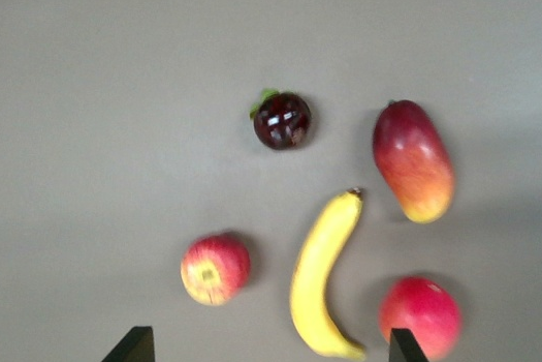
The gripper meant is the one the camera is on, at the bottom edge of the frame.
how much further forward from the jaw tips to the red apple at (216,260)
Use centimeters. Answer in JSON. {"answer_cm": 24.4}
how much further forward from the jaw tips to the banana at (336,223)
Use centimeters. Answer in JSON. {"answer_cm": 25.0}
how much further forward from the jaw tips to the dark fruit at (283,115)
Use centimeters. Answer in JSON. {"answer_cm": 24.3}
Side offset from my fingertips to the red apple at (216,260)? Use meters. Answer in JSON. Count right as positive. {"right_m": -0.072}
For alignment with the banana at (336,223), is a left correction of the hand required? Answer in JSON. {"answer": false}
